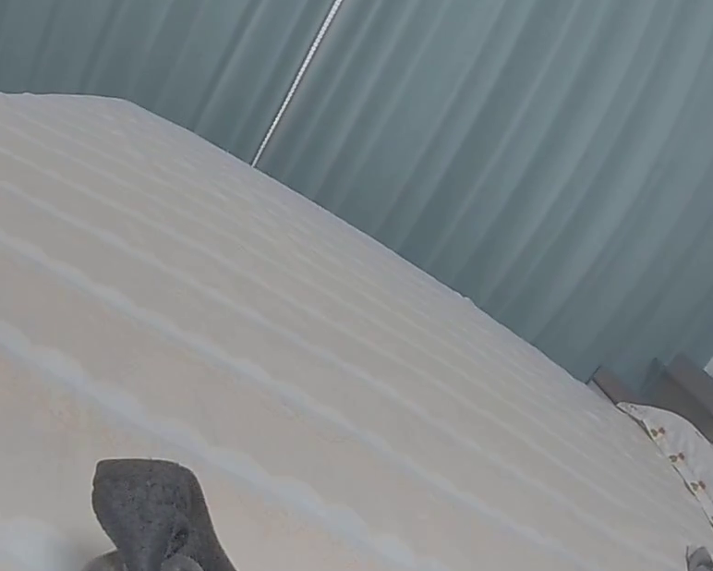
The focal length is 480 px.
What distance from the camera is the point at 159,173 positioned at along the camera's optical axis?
0.553m

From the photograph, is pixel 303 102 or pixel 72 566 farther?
pixel 303 102

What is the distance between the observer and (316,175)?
4.506ft

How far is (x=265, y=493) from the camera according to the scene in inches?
7.55

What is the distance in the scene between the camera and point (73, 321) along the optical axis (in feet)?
0.661

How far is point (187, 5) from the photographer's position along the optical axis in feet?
3.954

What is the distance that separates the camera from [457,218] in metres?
1.453

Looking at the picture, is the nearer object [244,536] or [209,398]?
[244,536]

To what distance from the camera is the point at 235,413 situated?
8.93 inches

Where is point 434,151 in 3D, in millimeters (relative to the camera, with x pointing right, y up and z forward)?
(227, 366, 1392)

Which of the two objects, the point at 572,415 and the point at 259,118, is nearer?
the point at 572,415

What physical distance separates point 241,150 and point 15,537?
4.369 ft

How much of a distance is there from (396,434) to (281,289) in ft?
0.565

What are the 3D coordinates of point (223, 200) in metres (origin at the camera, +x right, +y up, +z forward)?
(-0.164, 0.111, 0.602)

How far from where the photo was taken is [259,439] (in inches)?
8.69

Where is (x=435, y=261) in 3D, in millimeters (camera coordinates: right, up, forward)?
(231, 68, 1484)

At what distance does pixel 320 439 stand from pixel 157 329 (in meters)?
0.107

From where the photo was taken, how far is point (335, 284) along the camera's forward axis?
562mm

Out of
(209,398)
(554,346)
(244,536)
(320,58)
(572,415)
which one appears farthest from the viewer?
(554,346)

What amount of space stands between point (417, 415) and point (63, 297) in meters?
0.270

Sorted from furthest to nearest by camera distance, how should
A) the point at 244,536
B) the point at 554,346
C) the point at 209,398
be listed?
the point at 554,346 → the point at 209,398 → the point at 244,536

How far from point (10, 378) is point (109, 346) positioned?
0.197 feet

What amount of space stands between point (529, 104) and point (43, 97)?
1.243 meters
